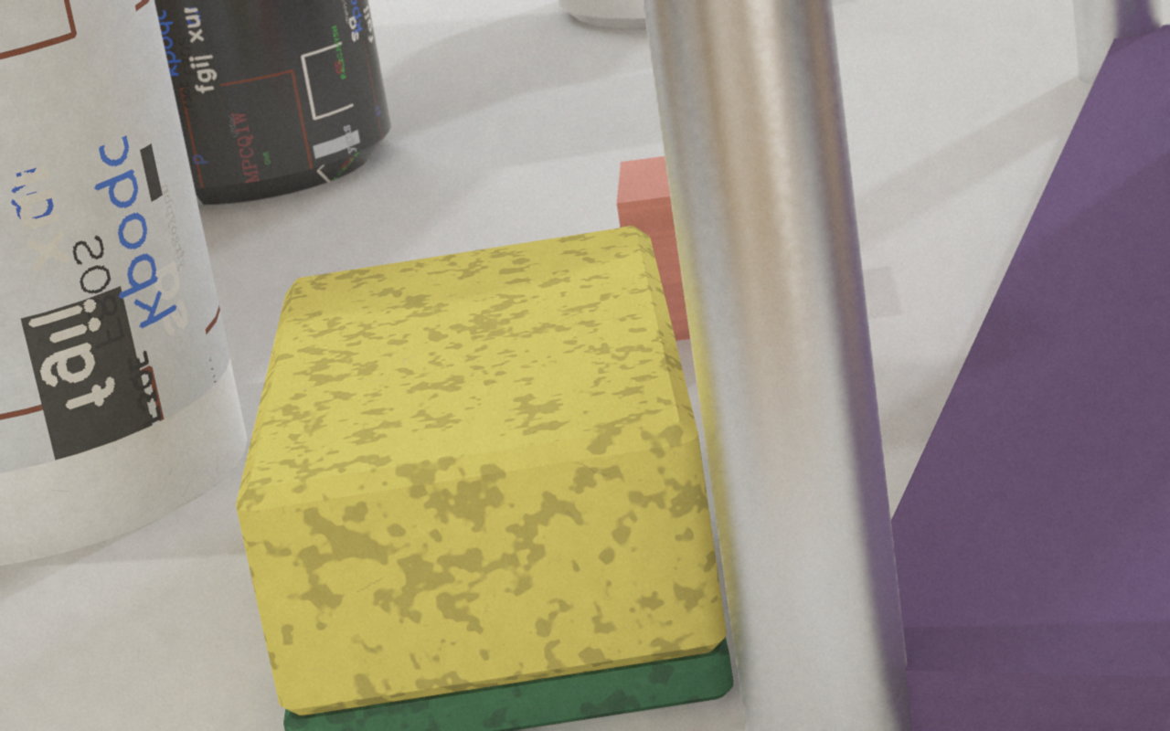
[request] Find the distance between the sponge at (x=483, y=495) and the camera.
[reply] roughly 27.8 centimetres
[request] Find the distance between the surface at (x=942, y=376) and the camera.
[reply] roughly 37.8 centimetres
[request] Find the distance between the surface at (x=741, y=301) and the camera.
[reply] roughly 24.6 centimetres
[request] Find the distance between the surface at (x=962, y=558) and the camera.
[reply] roughly 29.2 centimetres
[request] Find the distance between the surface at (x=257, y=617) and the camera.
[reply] roughly 33.2 centimetres
